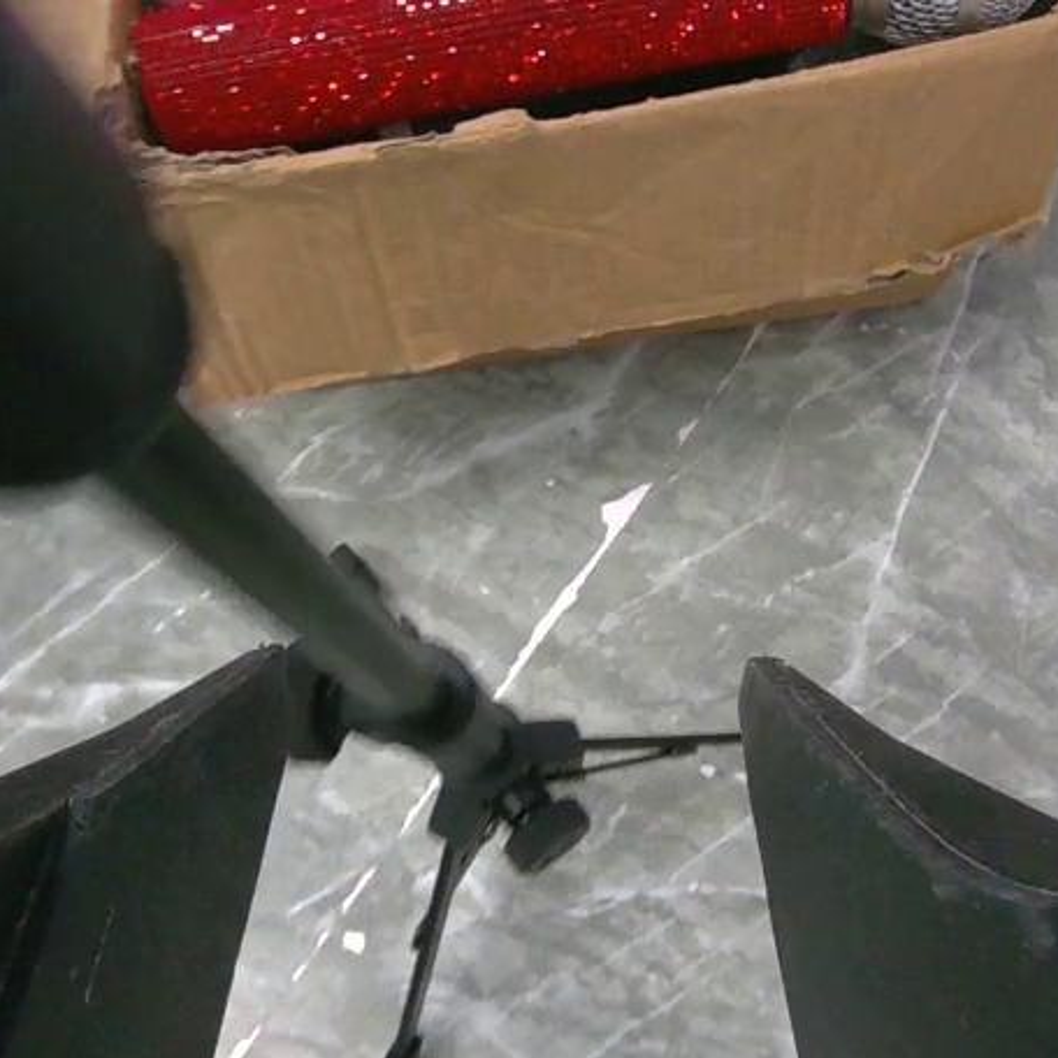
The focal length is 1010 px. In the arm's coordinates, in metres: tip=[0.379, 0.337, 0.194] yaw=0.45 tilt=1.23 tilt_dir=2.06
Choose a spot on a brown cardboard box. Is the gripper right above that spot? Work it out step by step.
Brown cardboard box: pixel (787, 196)
Spot straight below the gripper: (567, 772)
Error right in the picture ≈ 0.059 m
Error up in the picture ≈ 0.140 m
Picture right, in the arm's axes = (cos(yaw), sin(yaw)) = (cos(0.45), sin(0.45)) = (0.900, 0.435)
Picture up, in the arm's axes = (-sin(yaw), cos(yaw)) = (-0.435, 0.900)
Move = error right * picture right + error up * picture up = 0.059 * (0.900, 0.435) + 0.140 * (-0.435, 0.900) = (-0.008, 0.152) m
New position = tip + move = (0.379, 0.337) + (-0.008, 0.152) = (0.371, 0.489) m
Length of the move = sqrt((-0.008)^2 + 0.152^2) = 0.152 m
Lined up (within 0.02 m)? 0.152 >= 0.02, so no
